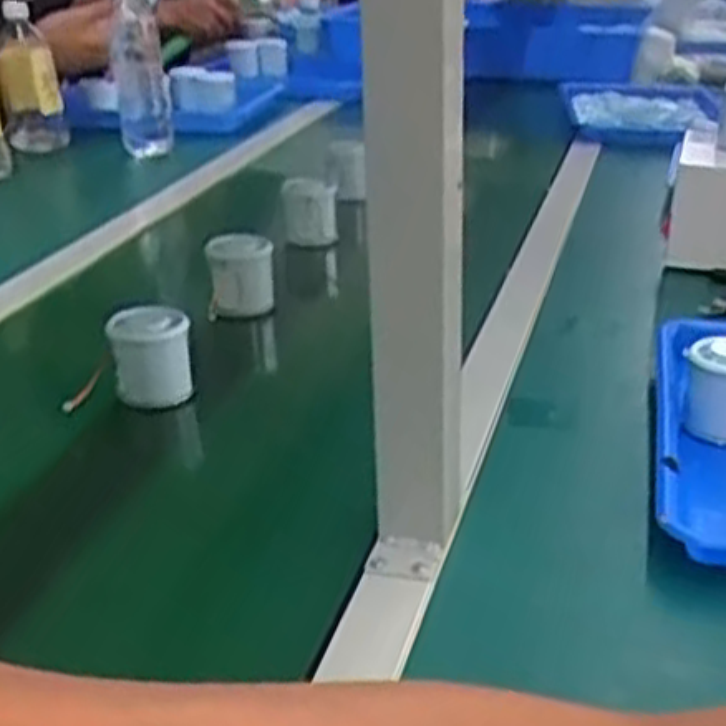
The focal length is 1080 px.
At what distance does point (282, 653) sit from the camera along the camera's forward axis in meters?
0.622

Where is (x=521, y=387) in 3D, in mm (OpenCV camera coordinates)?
(116, 17, 782)

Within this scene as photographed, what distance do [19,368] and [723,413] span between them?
1.162 meters

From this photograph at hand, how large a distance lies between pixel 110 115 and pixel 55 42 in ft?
0.498

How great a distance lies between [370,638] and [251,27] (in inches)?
72.84

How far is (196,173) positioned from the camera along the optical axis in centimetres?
152.6

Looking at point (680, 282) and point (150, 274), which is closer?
point (680, 282)

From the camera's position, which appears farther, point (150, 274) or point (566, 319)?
point (150, 274)

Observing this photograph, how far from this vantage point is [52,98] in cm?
151.7

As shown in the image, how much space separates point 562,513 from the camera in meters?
0.652

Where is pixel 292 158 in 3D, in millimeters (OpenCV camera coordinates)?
(-81, -242, 1340)

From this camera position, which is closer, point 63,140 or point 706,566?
point 706,566

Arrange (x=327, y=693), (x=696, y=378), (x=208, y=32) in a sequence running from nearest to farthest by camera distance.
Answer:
1. (x=327, y=693)
2. (x=696, y=378)
3. (x=208, y=32)

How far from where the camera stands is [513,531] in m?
0.643

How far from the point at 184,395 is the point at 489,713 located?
1.668 feet

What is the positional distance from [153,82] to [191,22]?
2.603 feet

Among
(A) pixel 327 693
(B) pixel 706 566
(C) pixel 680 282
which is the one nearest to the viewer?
(A) pixel 327 693

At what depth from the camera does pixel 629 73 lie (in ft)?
6.145

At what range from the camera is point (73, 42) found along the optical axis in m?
1.646

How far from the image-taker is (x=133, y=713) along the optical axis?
30.6 centimetres

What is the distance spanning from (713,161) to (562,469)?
0.435 meters

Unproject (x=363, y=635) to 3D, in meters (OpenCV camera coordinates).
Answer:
(0.000, 0.151, 0.589)

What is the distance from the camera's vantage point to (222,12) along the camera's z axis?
2.174 metres
